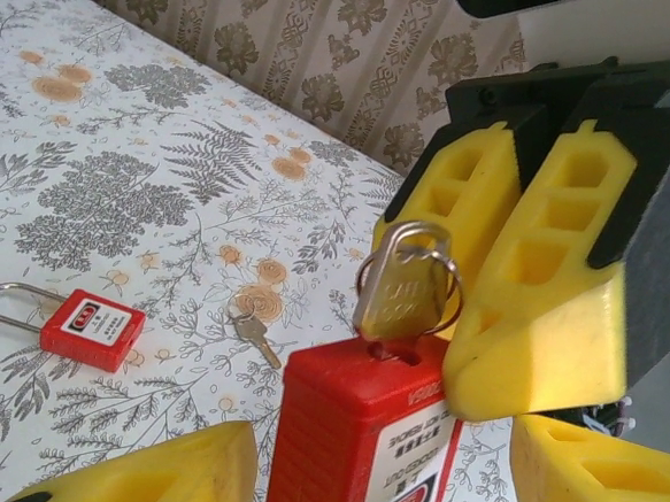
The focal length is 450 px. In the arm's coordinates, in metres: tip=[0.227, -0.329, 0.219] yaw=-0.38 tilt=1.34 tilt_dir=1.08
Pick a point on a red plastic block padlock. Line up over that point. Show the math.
Red plastic block padlock: pixel (356, 471)
Where the gripper would land: (380, 440)
Offset right in the picture: about -0.011 m
Offset up in the picture: about -0.015 m
Picture right, in the arm's axes = (cos(yaw), sin(yaw)) = (cos(-0.38), sin(-0.38)) = (0.929, -0.371)
Picture up, in the arm's axes = (-sin(yaw), cos(yaw)) = (0.371, 0.929)
Move = offset right * picture right + offset up * picture up = -0.011 * (0.929, -0.371) + (-0.015) * (0.371, 0.929) = (-0.016, -0.010) m
Goal = tip + move = (0.227, -0.329) + (-0.016, -0.010) = (0.211, -0.339) m
Distance to move = sqrt((-0.016)^2 + (-0.010)^2) = 0.019 m
Lined up before moving (within 0.02 m)? 0.019 < 0.02, so yes
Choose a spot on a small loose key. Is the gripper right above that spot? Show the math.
Small loose key: pixel (255, 336)
Where the gripper would land: (380, 440)
Offset right in the picture: about -0.013 m
Offset up in the picture: about 0.186 m
Picture right, in the arm's axes = (cos(yaw), sin(yaw)) = (cos(-0.38), sin(-0.38)) = (0.929, -0.371)
Picture up, in the arm's axes = (-sin(yaw), cos(yaw)) = (0.371, 0.929)
Move = offset right * picture right + offset up * picture up = -0.013 * (0.929, -0.371) + 0.186 * (0.371, 0.929) = (0.057, 0.178) m
Goal = tip + move = (0.227, -0.329) + (0.057, 0.178) = (0.284, -0.151) m
Distance to move = sqrt(0.057^2 + 0.178^2) = 0.187 m
Lined up (within 0.02 m)? 0.187 >= 0.02, so no
